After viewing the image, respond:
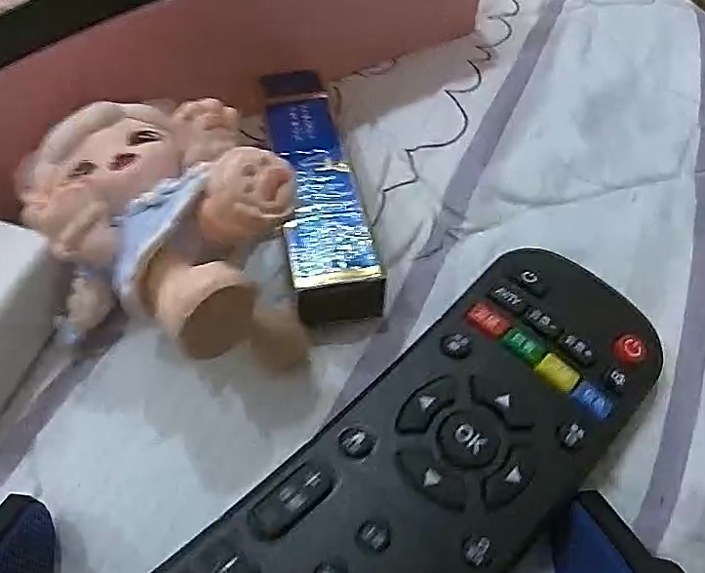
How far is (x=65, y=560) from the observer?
0.10 metres

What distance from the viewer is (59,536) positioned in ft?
0.33

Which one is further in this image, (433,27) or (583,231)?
(433,27)

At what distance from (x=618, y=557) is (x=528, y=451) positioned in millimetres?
28

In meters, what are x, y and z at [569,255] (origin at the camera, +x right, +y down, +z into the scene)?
(0.054, -0.008, 0.141)

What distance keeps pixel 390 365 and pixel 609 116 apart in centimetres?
12.0

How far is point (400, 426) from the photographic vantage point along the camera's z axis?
106 mm

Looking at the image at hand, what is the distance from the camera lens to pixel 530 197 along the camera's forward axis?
0.501 feet

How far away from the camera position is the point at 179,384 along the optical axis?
0.397 feet

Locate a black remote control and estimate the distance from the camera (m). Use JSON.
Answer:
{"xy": [343, 562], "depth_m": 0.091}

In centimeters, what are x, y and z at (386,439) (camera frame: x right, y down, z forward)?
(0.6, 2.7, 10.4)

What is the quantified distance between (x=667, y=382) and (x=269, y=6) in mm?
138

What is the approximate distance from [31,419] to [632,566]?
0.12 meters

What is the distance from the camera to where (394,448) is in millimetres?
103

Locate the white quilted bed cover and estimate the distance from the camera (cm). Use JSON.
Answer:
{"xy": [655, 231], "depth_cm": 14.7}

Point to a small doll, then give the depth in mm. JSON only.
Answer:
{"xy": [158, 211], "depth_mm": 107}

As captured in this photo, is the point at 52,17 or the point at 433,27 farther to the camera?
the point at 433,27

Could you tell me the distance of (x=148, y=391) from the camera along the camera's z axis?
120 mm

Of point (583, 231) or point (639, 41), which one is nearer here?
point (583, 231)

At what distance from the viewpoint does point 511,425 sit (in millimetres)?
107
